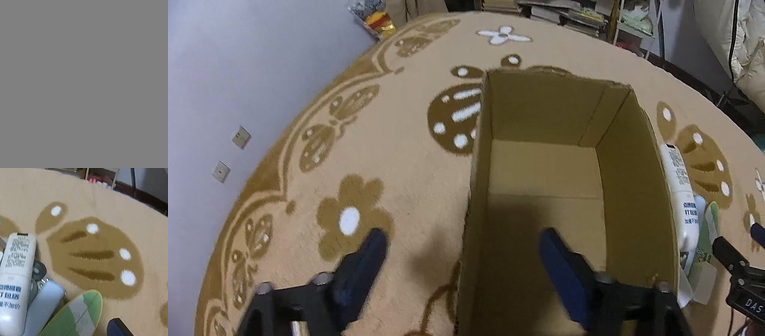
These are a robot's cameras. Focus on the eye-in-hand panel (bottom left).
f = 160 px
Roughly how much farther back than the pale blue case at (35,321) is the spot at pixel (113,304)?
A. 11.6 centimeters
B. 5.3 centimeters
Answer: B.
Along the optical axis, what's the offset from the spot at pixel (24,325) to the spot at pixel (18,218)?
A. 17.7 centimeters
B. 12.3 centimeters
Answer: B.
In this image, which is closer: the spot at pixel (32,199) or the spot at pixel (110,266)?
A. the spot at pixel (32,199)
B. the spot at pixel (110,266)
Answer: B.
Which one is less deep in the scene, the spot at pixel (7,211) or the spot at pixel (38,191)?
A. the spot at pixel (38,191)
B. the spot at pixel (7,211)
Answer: B.
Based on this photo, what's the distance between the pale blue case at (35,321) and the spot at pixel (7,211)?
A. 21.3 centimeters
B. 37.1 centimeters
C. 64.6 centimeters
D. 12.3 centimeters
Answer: A.
